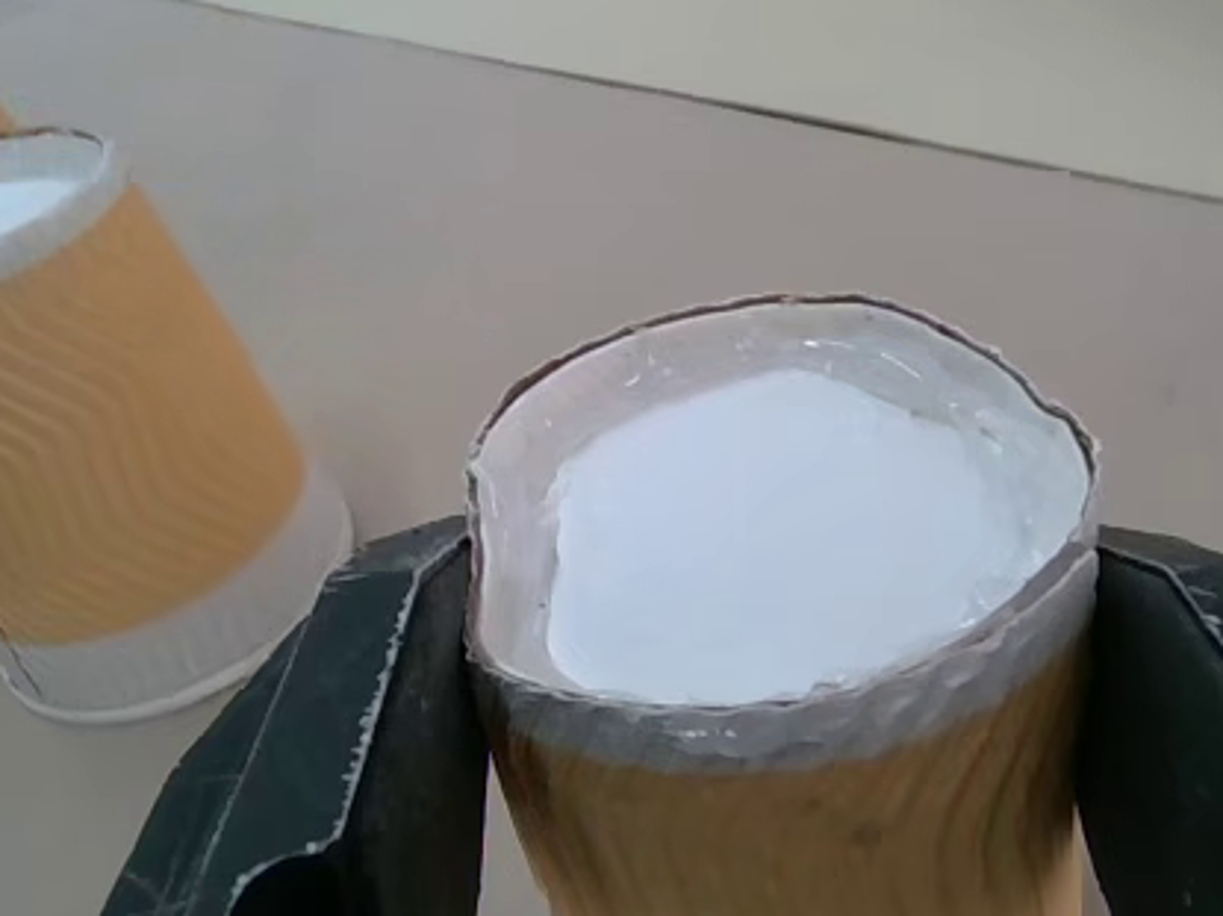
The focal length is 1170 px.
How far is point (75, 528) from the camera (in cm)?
19.0
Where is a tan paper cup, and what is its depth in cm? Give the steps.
Position in the image: (782, 531)
Edges: (478, 681), (1080, 681)
Span in the image = 1080 - 478 = 602 px
Real span: about 4.4 cm
Distance = focal length * real span / span in the image = 1170 * 4.4 / 602 = 8.6 cm
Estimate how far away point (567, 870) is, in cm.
9.1
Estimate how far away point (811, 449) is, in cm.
10.2
